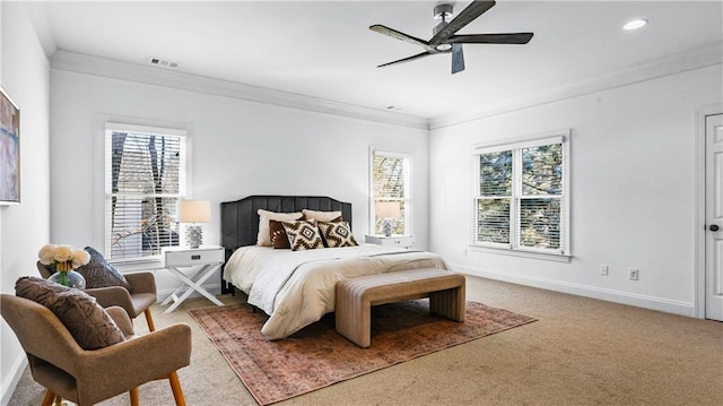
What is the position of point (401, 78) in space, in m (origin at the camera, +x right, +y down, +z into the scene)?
(0.49, -1.52, 4.78)

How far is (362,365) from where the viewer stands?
9.14ft

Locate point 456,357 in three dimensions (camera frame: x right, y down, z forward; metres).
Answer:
(0.71, 1.16, 2.93)

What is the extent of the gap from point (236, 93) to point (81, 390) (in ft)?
13.2

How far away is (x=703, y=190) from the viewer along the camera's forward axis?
397cm

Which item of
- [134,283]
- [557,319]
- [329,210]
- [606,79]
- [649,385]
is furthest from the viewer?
[329,210]

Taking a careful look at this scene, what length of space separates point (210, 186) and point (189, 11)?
7.35 feet

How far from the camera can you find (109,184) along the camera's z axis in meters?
4.28

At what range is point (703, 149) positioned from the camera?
396 cm

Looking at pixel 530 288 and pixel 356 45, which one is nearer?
pixel 356 45

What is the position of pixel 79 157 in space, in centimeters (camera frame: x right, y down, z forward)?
(-294, -47, 409)

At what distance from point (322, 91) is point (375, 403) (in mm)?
4059

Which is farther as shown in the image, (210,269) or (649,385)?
(210,269)

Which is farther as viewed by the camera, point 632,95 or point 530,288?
point 530,288

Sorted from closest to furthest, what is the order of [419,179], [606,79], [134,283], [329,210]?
[134,283] → [606,79] → [329,210] → [419,179]

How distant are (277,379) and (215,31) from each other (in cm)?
290

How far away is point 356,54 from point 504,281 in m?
3.84

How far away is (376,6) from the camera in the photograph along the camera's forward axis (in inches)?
119

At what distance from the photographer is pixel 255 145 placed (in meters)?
5.19

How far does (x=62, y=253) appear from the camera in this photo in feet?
7.52

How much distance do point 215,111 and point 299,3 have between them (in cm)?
235

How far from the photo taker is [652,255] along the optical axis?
14.2 feet

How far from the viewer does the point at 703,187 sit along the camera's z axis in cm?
397
